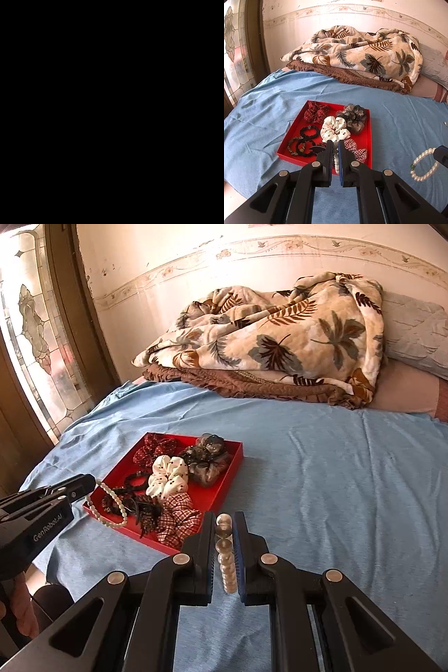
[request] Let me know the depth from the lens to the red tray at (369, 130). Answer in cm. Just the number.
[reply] 30.9
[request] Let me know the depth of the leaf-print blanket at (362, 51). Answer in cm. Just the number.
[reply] 50.4
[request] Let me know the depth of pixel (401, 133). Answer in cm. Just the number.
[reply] 33.3
